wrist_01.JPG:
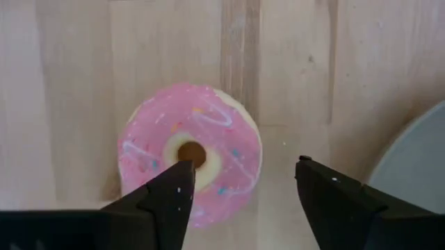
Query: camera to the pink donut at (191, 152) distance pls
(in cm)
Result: 14.2 centimeters.
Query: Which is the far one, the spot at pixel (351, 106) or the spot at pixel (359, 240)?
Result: The spot at pixel (351, 106).
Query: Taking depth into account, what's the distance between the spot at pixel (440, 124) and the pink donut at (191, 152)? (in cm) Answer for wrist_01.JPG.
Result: 16.4 centimeters.
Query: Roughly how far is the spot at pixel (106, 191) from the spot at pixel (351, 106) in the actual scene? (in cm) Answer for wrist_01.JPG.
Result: 18.6 centimeters.
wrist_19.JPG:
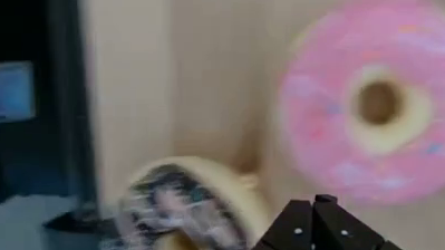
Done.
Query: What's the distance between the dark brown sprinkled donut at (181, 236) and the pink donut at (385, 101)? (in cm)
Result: 12.1 centimeters.
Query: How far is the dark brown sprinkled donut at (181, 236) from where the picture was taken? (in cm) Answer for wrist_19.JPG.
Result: 18.9 centimeters.
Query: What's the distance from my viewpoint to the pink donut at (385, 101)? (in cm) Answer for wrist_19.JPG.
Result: 14.5 centimeters.
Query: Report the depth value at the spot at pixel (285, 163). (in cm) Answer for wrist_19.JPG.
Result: 18.4 centimeters.
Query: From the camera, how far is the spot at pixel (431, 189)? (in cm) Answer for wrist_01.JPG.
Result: 15.1 centimeters.
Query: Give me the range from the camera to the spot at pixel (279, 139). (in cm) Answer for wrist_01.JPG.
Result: 15.6 centimeters.
